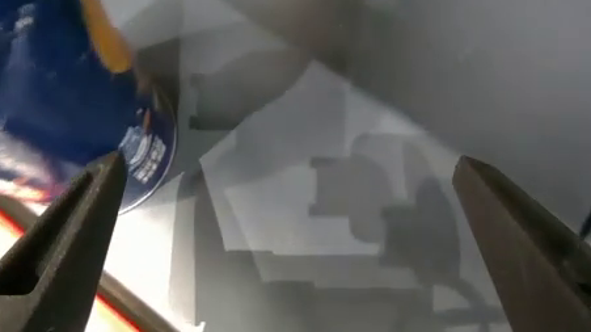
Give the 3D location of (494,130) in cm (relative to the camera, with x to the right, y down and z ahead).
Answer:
(9.2, -1.6, 20.6)

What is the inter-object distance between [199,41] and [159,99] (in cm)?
6.5

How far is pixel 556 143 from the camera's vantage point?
0.207 m

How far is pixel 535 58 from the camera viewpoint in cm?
22.1

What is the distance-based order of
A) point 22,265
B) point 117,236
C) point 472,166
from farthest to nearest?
point 117,236
point 472,166
point 22,265

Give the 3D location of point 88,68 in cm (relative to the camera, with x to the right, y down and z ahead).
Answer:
(-4.8, -2.2, 9.5)

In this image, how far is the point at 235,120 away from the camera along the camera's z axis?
19.7 centimetres

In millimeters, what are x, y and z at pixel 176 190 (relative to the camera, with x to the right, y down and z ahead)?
(-53, 11, 185)

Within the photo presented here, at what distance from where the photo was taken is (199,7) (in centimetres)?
21.7

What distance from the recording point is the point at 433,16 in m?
0.224

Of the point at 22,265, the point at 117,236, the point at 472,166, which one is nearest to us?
the point at 22,265

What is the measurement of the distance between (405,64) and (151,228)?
142 millimetres

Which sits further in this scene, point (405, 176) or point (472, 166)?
point (405, 176)

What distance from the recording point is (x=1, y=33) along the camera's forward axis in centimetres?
6.9

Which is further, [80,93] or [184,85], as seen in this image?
[184,85]

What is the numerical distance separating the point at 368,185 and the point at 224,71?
0.284 feet

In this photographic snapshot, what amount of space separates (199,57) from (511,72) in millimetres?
152

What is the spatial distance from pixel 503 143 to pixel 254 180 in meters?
0.116

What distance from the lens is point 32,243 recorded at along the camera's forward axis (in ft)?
0.265

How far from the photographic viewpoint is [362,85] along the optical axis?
20.8 centimetres

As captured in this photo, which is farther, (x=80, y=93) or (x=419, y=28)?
(x=419, y=28)

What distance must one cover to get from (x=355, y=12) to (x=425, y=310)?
0.145 m

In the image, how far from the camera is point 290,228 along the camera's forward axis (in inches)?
7.21
